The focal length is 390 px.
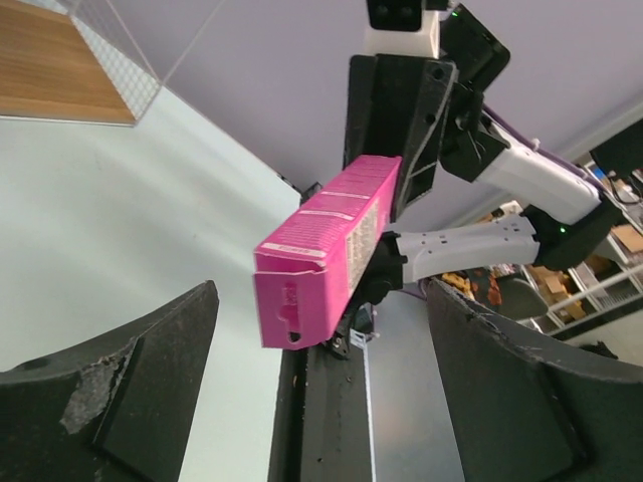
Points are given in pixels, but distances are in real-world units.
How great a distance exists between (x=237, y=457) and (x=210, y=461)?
0.031 meters

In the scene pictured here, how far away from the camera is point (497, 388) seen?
8.9cm

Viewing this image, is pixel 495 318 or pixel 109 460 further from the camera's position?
pixel 495 318

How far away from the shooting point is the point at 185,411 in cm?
11.6

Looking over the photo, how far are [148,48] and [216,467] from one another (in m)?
0.657

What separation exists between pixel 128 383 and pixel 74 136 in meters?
0.482

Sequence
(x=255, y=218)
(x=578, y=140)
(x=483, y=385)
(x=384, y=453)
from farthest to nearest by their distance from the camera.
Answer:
1. (x=578, y=140)
2. (x=255, y=218)
3. (x=384, y=453)
4. (x=483, y=385)

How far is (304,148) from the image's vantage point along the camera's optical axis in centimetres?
80.5

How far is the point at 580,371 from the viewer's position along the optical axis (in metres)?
0.066

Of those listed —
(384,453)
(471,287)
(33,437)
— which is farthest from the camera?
(471,287)

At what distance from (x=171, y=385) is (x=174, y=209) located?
444 mm

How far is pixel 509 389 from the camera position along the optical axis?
8.3cm

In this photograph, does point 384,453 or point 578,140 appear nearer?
point 384,453

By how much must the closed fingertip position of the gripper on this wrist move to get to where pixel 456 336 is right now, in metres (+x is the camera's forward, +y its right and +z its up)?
(-0.033, 0.041, -0.010)

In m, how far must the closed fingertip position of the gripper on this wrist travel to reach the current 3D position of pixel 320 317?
0.012

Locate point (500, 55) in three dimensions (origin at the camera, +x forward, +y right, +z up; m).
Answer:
(0.354, 0.160, 0.172)

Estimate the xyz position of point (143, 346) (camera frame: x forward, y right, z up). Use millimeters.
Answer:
(90, -42, -24)

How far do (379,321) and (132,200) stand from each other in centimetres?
46.7

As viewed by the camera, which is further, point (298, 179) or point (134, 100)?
point (298, 179)

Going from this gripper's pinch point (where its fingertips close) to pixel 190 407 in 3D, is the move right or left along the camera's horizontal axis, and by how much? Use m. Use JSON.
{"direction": "left", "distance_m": 0.040}

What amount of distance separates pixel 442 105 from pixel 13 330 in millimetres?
380

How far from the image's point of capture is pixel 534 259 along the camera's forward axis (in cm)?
54.9

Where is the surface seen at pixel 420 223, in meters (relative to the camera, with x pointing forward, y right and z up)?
(0.927, 0.225, 0.049)

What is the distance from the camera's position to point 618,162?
34.11 inches

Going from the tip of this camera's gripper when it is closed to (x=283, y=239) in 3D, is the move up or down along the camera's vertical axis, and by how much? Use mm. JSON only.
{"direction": "up", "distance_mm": 20}

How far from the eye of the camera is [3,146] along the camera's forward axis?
390 mm

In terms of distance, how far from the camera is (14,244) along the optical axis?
0.346 m
